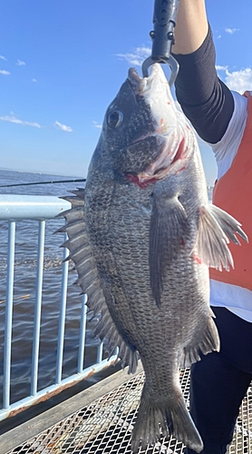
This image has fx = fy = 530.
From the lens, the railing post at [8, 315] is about 2.1 m away.
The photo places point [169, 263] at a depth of 1.2 m.
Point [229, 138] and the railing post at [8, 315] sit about 1.1 m from each other.
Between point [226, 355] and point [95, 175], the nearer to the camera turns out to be point [95, 175].
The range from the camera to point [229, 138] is 1.5 m.
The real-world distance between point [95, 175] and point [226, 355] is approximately 0.7 m.
